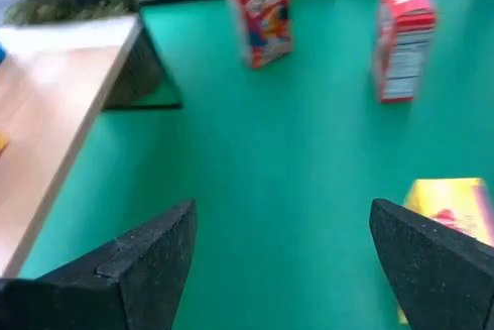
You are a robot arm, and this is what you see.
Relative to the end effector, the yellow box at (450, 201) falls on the right.
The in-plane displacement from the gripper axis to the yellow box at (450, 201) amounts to 11.2 centimeters to the right and 4.1 centimeters down.
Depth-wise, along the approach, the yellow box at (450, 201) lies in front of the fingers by 8.6 centimeters.
